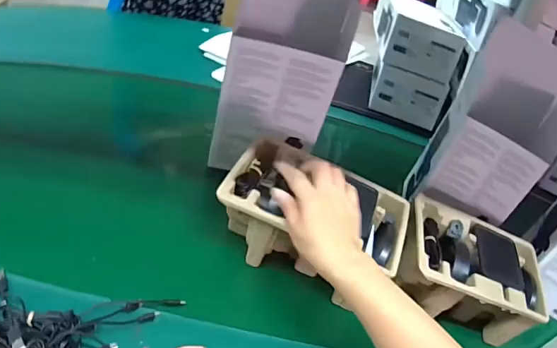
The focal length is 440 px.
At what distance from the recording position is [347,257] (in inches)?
16.24

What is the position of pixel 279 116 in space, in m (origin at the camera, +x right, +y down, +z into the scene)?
(0.002, -0.083, 0.623)

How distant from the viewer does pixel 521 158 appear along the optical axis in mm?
570

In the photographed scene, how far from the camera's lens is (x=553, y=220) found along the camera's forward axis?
0.638 metres

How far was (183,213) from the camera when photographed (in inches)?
23.12

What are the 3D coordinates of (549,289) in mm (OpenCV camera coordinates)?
(494, 174, 653)

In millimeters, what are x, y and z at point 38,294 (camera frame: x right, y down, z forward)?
(-275, 126, 428)

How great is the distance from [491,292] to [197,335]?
37.6cm

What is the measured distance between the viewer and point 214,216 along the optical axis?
60.6 cm

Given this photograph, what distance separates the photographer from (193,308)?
1.565 ft

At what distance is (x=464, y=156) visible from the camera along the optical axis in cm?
59.6

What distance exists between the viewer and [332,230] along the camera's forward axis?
43.1 cm

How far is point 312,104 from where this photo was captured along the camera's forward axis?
0.595 metres
